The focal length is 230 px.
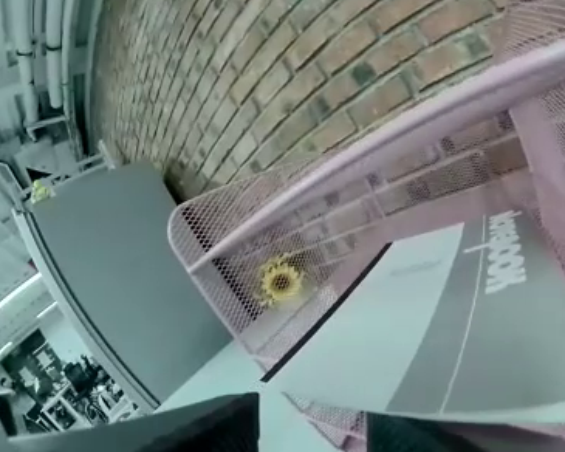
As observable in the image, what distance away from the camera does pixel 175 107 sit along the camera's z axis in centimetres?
77.8

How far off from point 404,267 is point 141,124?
1219mm

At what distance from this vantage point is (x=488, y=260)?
0.334 ft

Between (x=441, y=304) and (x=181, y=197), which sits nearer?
(x=441, y=304)

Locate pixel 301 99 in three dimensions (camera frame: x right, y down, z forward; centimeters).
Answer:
(3.4, -26.5, 48.1)

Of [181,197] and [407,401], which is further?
[181,197]

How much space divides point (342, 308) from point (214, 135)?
70.1 centimetres

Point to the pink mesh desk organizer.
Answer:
(520, 90)

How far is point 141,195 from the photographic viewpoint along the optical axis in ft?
2.741

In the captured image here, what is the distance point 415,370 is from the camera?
0.236 ft

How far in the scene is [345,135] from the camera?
44.8 cm

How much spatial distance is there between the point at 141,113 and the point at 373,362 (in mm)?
1224

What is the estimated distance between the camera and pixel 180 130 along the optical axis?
81.0cm

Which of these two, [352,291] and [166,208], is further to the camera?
[166,208]

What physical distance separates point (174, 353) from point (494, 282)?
0.878m

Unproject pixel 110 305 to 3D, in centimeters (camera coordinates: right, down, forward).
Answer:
(-56.0, 22.5, 64.7)

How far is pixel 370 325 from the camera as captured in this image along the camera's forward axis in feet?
0.347

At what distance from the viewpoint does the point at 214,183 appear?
2.628 ft
